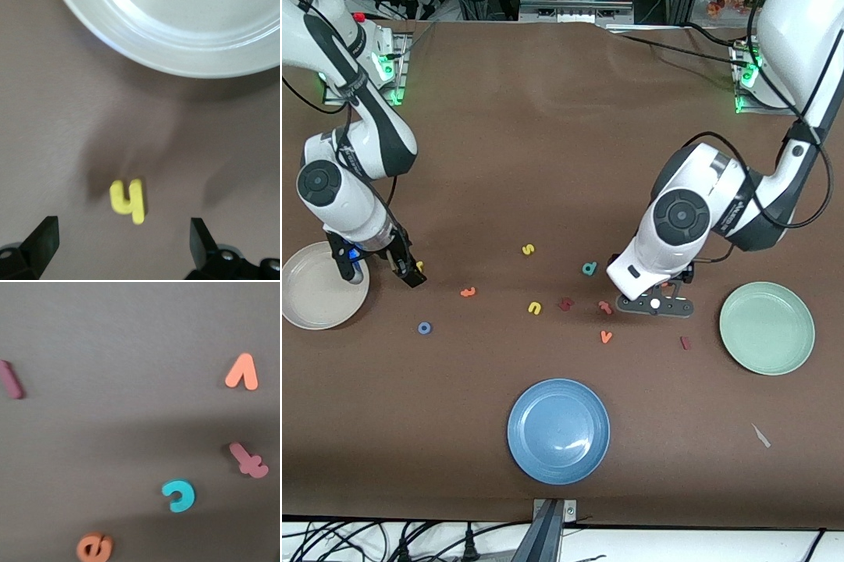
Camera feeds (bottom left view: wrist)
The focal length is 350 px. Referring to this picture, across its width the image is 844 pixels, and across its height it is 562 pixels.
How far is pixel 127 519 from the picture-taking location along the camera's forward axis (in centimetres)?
26.8

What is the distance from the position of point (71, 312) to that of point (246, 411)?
0.140 m

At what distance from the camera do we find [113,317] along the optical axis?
0.821 feet

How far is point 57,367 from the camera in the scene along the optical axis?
0.258 meters

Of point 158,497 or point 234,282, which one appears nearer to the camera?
point 234,282

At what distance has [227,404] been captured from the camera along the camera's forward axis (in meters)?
0.250

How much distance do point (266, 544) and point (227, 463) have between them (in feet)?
0.240

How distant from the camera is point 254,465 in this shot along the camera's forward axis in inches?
9.73

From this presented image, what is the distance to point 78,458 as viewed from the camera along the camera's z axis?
265mm

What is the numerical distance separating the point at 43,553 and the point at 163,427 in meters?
0.138

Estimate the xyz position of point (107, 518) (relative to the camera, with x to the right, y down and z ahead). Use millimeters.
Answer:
(-25, 75, 269)

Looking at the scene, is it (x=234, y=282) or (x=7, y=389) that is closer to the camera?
(x=234, y=282)

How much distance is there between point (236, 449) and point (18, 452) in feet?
0.523

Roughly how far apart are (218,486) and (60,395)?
0.439 feet

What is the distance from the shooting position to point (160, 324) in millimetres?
248

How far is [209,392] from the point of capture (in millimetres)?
250

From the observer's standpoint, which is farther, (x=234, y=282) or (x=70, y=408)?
(x=70, y=408)

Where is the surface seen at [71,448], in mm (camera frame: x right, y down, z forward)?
(-50, 20, 264)

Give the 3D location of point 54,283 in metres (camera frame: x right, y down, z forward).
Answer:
(-0.057, -0.093, 0.251)

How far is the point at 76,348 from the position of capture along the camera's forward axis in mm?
255
